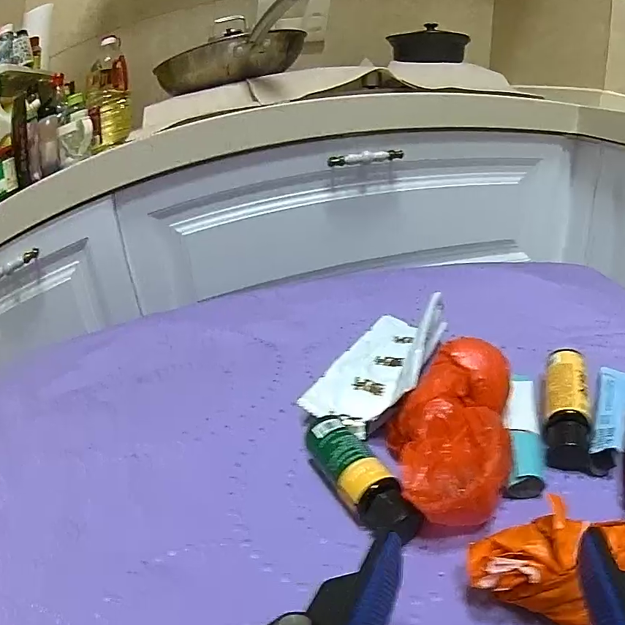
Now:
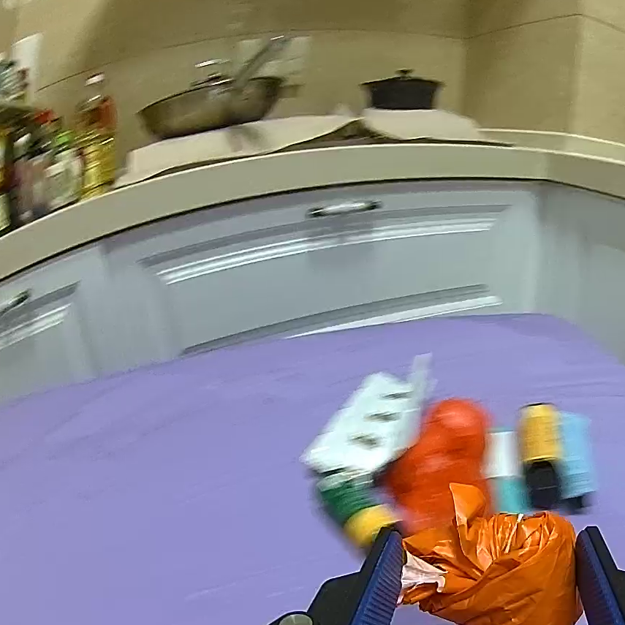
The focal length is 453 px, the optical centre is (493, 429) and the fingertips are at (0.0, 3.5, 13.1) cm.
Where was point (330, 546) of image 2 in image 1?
[324, 500]
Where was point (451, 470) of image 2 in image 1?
[460, 417]
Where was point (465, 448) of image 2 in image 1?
[477, 393]
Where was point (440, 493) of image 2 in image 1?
[450, 444]
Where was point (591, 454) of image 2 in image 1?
[620, 409]
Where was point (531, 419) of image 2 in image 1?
[556, 366]
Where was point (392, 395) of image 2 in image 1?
[400, 339]
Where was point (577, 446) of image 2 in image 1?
[606, 400]
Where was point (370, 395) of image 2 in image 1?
[377, 339]
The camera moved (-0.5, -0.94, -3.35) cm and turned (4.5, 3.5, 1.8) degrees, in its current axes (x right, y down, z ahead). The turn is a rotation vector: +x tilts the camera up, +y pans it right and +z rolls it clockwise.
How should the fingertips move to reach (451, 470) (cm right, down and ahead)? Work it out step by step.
Match in image 1: (460, 417)
Lens distortion: small
Corrected for the turn = (460, 417) rotated by (-4.5, -3.5, -1.8) degrees = (432, 454)
Parallax in x = 432 - 451 = -19 px
Pixels from centre = 432 - 493 = -61 px
Depth = (focal length * move right - pixels from centre * move ahead) / parallax = (453 * (-0.5) - (-61) * (-3.35)) / (-19) = (-226.5 - 204.35) / (-19) = -430.85 / (-19) = 22.7 cm
Right of the camera = (x - centre x) * depth / focal length = (451 - 493) * 22.7 / 453 = -2.1 cm
Down from the camera = (y - centre y) * depth / focal length = (470 - 429) * 22.7 / 453 = 2.1 cm
Offset = (right, down, depth) - fingertips = (-2.1, 2.1, 22.7) - (0.0, 3.5, 13.1) = (-2.1, -1.4, 9.6) cm
Is that point where the fingertips would close? no
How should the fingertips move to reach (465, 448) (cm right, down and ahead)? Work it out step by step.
Match in image 1: (477, 393)
Lens distortion: small
Corrected for the turn = (477, 393) rotated by (-4.5, -3.5, -1.8) degrees = (449, 430)
Parallax in y = 430 - 448 = -18 px
Pixels from centre = 430 - 429 = 1 px
Depth = (focal length * move down - pixels from centre * move ahead) / parallax = (453 * (-0.94) - 1 * (-3.35)) / (-18) = (-425.82 - (-3.35)) / (-18) = -422.47 / (-18) = 23.5 cm
Right of the camera = (x - centre x) * depth / focal length = (465 - 493) * 23.5 / 453 = -1.5 cm
Down from the camera = (y - centre y) * depth / focal length = (448 - 429) * 23.5 / 453 = 1.0 cm
Offset = (right, down, depth) - fingertips = (-1.5, 1.0, 23.5) - (0.0, 3.5, 13.1) = (-1.5, -2.5, 10.4) cm
Is that point where the fingertips would close? no
